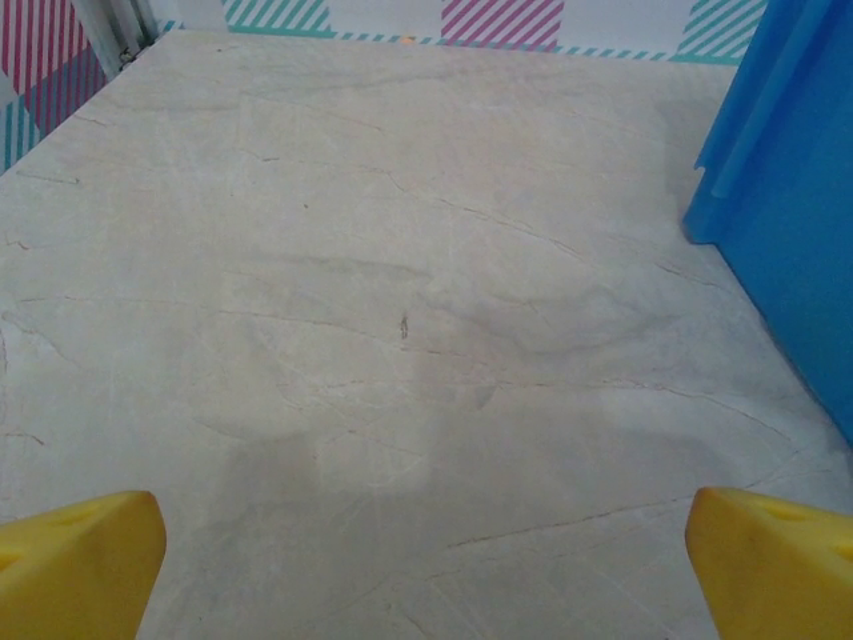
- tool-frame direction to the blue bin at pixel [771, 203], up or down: Up.
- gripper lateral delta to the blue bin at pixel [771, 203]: Right: 13.1 cm.
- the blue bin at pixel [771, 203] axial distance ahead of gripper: 12.4 cm.
